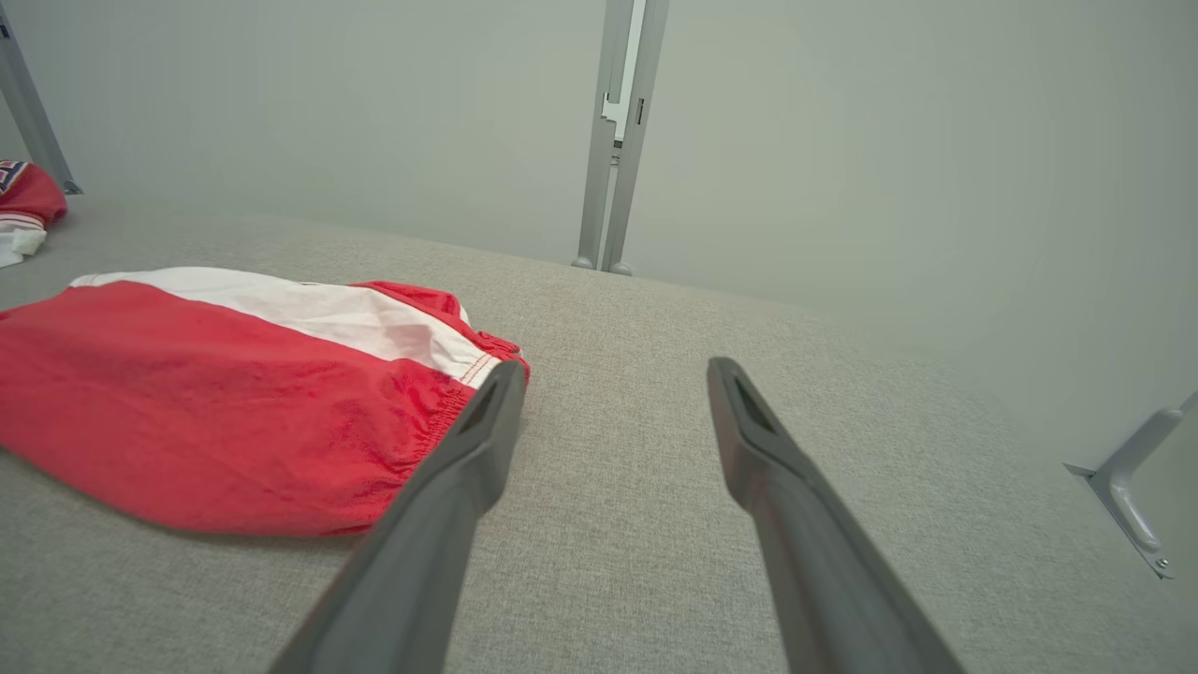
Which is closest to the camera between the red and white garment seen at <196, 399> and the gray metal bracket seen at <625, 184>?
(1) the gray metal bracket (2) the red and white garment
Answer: 2
